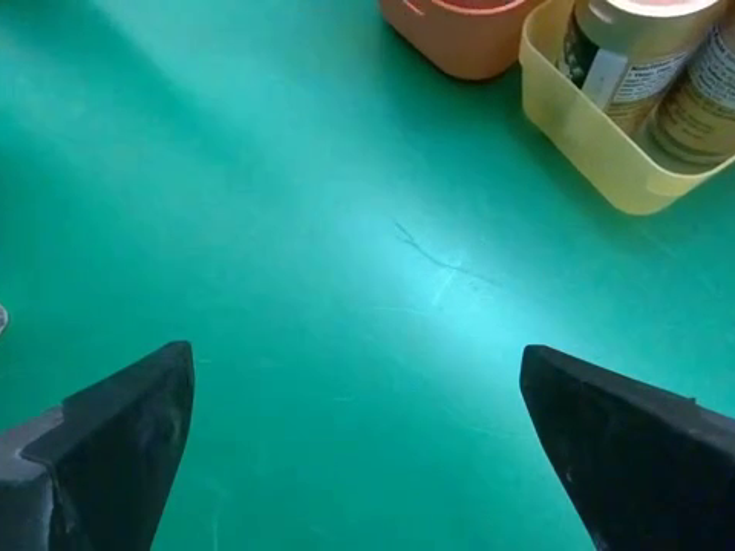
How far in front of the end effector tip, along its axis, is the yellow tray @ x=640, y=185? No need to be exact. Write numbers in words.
sixteen centimetres
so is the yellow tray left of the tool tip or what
nope
